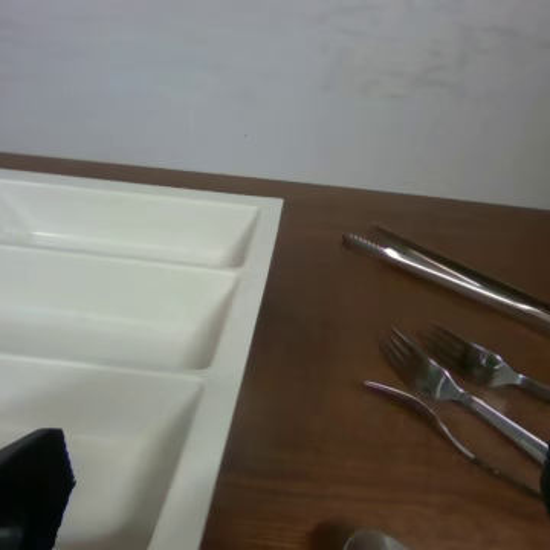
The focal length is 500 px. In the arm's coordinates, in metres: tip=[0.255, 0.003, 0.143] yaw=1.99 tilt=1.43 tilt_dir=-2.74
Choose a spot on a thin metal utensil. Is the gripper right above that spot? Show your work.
Thin metal utensil: at (402, 396)
Where the gripper would land: below the picture
Gap right in the picture ≈ 0.079 m
Gap up in the picture ≈ 0.168 m
Picture right, in the arm's axes = (cos(yaw), sin(yaw)) = (cos(1.99), sin(1.99)) = (-0.407, 0.913)
Picture up, in the arm's axes = (-sin(yaw), cos(yaw)) = (-0.913, -0.407)
Move = gap right · picture right + gap up · picture up = 0.079 · (-0.407, 0.913) + 0.168 · (-0.913, -0.407) = (-0.186, 0.004) m
New position = tip + move = (0.255, 0.003) + (-0.186, 0.004) = (0.069, 0.007) m
Length of the move = √((-0.186)² + 0.004²) = 0.186 m
Lined up (within 0.02 m)? 0.186 ≥ 0.02, so no
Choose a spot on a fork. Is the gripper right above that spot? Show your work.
Fork: at (474, 361)
Where the gripper would land: below the picture
Gap right in the picture ≈ 0.135 m
Gap up in the picture ≈ 0.199 m
Picture right, in the arm's axes = (cos(yaw), sin(yaw)) = (cos(1.99), sin(1.99)) = (-0.407, 0.913)
Picture up, in the arm's axes = (-sin(yaw), cos(yaw)) = (-0.913, -0.407)
Move = gap right · picture right + gap up · picture up = 0.135 · (-0.407, 0.913) + 0.199 · (-0.913, -0.407) = (-0.237, 0.042) m
New position = tip + move = (0.255, 0.003) + (-0.237, 0.042) = (0.018, 0.045) m
Length of the move = √((-0.237)² + 0.042²) = 0.241 m
Lined up (within 0.02 m)? 0.241 ≥ 0.02, so no
